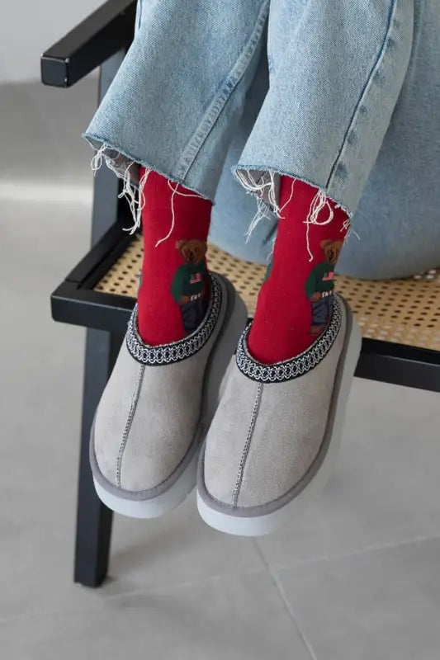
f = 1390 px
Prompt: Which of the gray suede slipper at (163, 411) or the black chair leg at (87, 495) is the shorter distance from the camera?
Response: gray suede slipper

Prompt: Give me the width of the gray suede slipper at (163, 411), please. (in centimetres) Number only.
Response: 11

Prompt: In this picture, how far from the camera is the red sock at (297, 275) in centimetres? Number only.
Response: 131

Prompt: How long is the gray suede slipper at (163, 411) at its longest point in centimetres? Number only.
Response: 25

